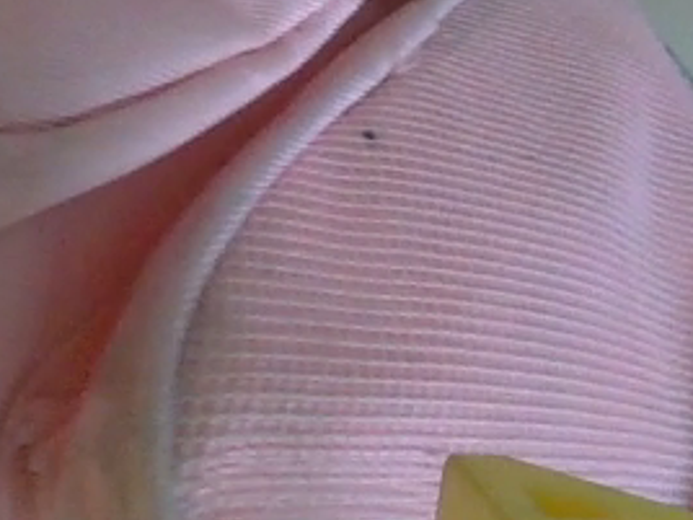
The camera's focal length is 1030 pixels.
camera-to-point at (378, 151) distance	5.9 inches.
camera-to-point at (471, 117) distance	6.6 inches.
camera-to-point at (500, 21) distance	7.5 inches.
